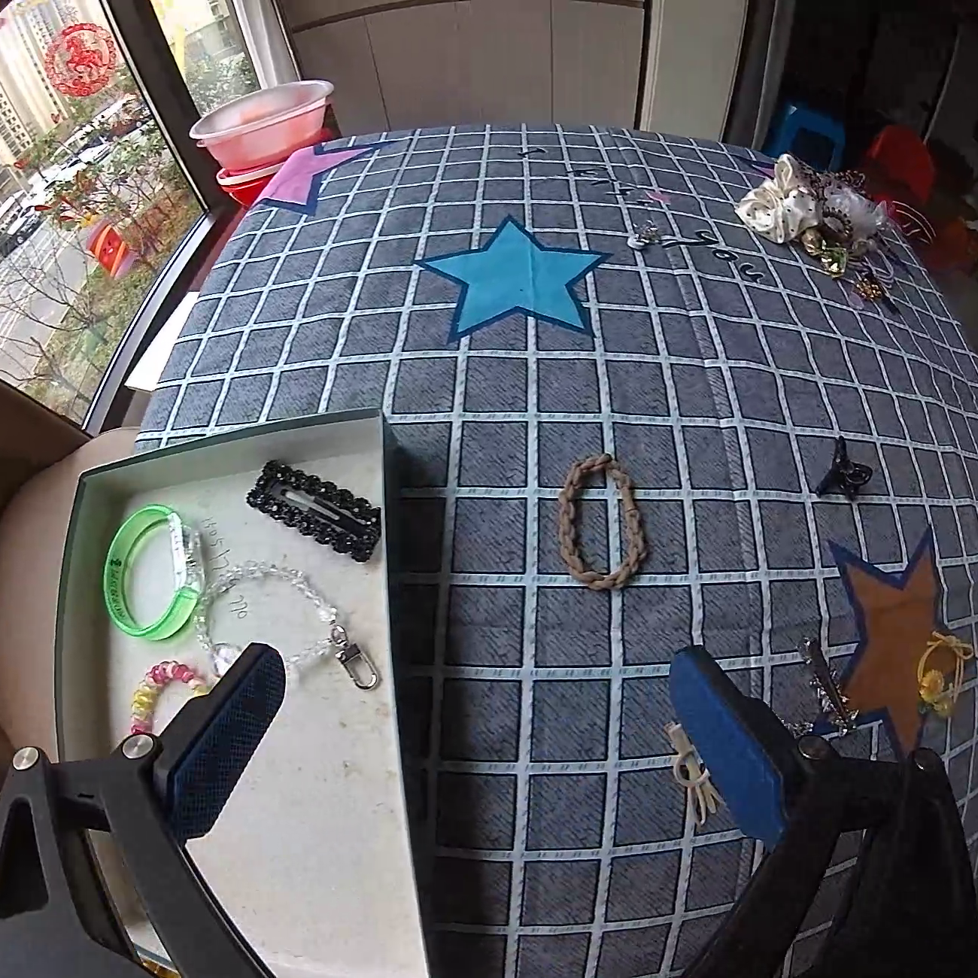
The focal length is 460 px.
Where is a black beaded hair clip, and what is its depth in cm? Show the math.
Location: (293, 497)
Edge pixels: (304, 534), (330, 482)
Apparent size = sqrt((330 - 304)^2 + (534 - 482)^2) = 58 px
Real size ≈ 2.9 cm
Depth = focal length * real size / apparent size = 460 * 2.9 / 58 = 23.0 cm
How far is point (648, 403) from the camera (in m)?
0.239
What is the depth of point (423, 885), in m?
0.146
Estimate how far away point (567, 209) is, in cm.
30.9
